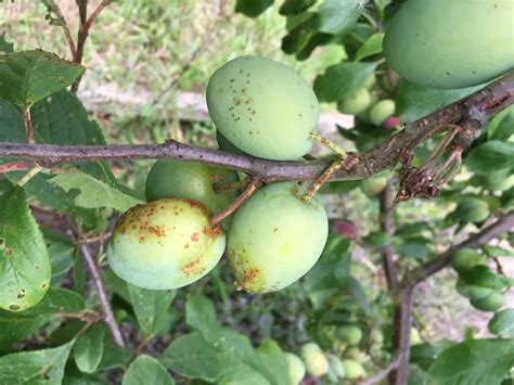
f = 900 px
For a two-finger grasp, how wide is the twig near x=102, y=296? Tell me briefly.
4 mm, roughly.
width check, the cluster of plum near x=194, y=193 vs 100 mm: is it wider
no
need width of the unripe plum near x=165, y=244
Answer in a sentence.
I'd estimate 29 mm.
